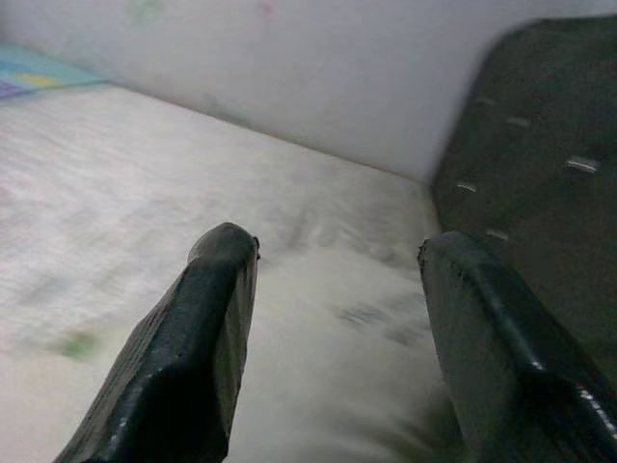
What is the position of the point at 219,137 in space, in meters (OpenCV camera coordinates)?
(-0.225, -0.231, 0.989)

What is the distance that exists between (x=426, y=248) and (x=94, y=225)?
59.1 centimetres

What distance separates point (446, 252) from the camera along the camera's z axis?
0.286 ft

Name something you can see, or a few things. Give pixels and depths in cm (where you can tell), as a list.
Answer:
- mattress [106,174]
- pillow [337,357]: 41.0 cm
- wall [288,67]

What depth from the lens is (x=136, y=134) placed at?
2.921ft

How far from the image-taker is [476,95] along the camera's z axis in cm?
96.4

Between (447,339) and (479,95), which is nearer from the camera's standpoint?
(447,339)

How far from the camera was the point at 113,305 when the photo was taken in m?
0.451

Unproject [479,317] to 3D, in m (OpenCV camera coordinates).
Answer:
(0.030, 0.016, 0.070)

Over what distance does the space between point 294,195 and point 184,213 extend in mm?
245

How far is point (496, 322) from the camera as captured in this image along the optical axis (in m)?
0.066

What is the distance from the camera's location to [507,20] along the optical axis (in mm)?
880

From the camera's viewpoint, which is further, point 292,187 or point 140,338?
point 292,187

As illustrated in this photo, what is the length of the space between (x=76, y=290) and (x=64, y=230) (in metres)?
0.140

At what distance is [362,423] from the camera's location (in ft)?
1.191

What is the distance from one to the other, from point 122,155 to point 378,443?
2.374 feet

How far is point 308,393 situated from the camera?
365 millimetres
